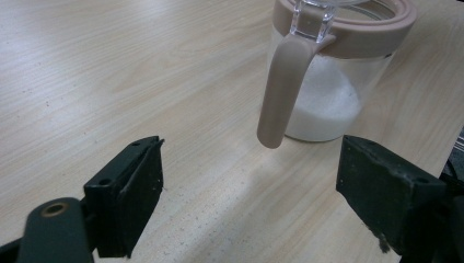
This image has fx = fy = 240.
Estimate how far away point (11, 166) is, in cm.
16.4
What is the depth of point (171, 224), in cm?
14.3
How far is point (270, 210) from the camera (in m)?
0.150
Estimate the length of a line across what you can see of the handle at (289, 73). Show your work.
Actual size ≈ 6.3 cm
Endpoints: (257, 136), (308, 39)
Size in the image = √((308 − 257)² + (136 − 39)²) = 110 px
